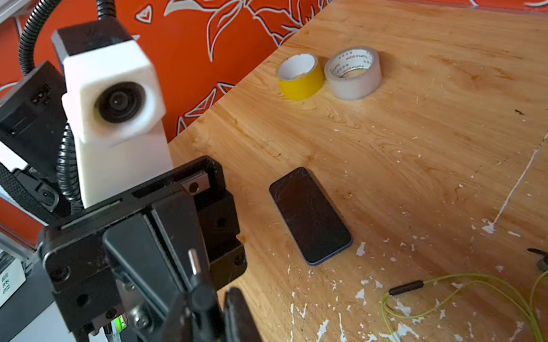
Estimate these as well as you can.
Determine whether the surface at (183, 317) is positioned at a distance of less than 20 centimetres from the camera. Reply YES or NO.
YES
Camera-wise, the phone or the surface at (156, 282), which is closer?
the surface at (156, 282)
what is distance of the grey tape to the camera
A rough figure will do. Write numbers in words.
sixty-one centimetres
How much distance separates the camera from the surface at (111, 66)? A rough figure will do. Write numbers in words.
twelve centimetres
